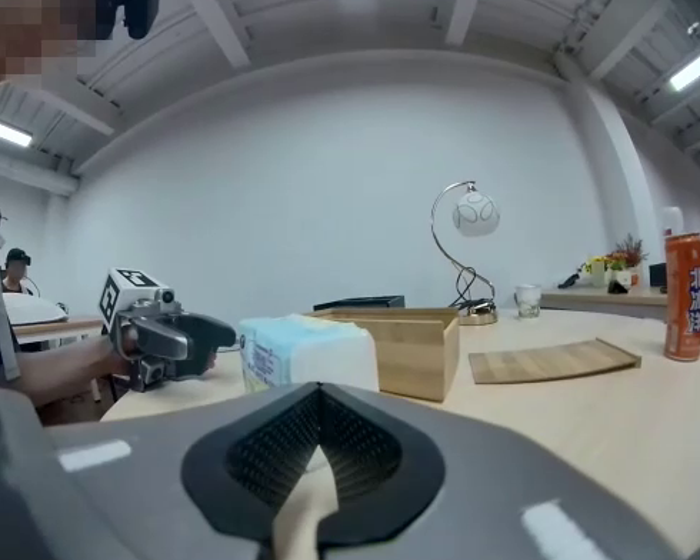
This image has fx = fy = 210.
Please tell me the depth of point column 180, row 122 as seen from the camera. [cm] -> 121.8 cm
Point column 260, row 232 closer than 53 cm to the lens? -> nope
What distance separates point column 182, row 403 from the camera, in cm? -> 19.2 cm
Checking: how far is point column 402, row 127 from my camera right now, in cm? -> 123.1 cm
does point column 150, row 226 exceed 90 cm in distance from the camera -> yep
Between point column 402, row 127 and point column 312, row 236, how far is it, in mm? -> 925 mm
